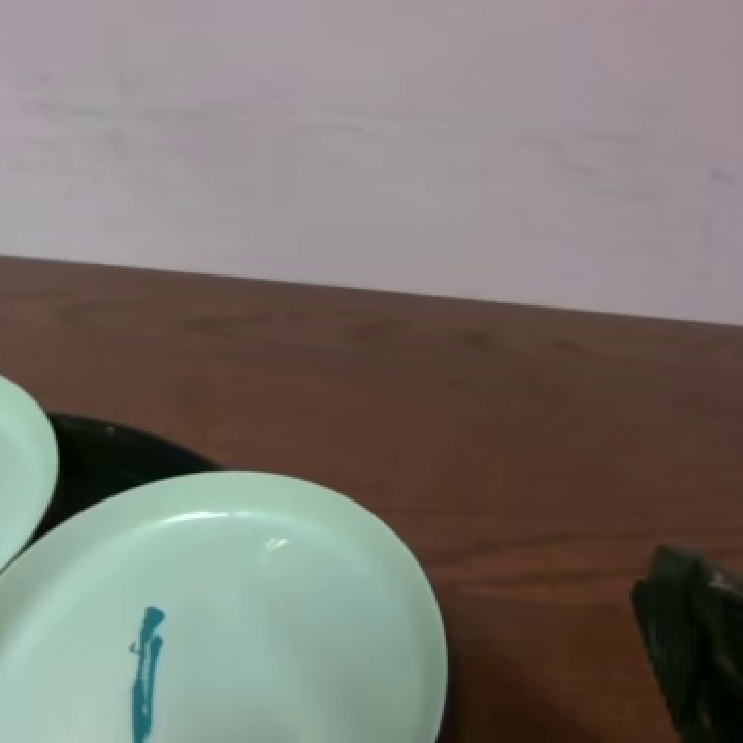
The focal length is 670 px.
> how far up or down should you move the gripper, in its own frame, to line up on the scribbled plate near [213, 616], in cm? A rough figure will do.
It's 14 centimetres down.
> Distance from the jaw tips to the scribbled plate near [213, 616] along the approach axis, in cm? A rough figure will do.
It's 14 centimetres.
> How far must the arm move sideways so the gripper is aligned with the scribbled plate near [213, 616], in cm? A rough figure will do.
3 centimetres to the left.
